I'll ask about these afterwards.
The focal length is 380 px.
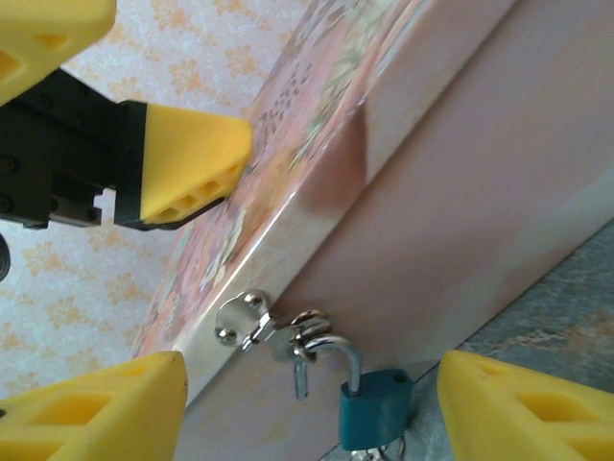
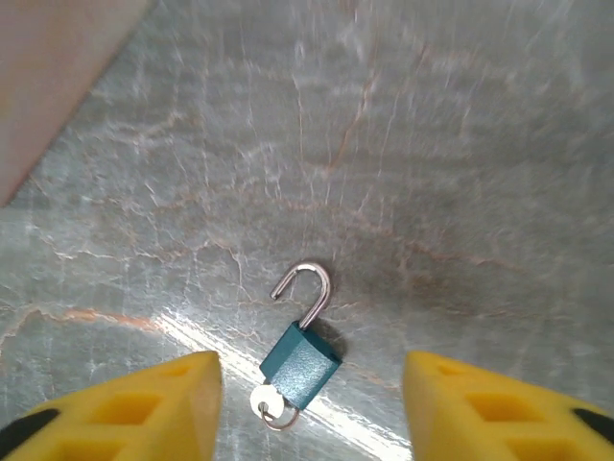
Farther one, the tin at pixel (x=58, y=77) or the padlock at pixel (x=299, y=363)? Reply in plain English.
That's the tin.
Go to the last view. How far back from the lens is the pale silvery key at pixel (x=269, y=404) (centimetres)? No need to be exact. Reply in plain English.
It's about 15 cm away.
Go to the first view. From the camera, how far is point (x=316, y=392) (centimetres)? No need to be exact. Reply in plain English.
That's 14 cm.
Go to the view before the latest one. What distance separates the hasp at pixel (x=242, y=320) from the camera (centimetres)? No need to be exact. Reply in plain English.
The hasp at pixel (x=242, y=320) sits about 11 cm away.
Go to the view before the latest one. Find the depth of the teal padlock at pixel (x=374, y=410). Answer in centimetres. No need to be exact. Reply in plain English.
It's roughly 12 cm from the lens.
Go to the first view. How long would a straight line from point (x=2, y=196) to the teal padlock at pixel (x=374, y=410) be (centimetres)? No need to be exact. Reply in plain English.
15 cm
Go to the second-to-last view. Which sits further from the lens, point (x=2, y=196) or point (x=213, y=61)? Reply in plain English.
Looks like point (x=213, y=61).
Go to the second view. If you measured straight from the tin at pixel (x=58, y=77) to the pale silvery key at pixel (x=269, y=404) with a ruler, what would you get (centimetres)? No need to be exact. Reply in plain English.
Around 18 cm, point to point.
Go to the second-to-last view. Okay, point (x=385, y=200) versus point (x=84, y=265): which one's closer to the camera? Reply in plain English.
It looks like point (x=385, y=200) is nearer.
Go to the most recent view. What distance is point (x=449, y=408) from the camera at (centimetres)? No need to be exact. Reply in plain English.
It's roughly 6 cm from the lens.
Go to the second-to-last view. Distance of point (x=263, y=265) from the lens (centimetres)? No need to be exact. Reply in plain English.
It's about 10 cm away.
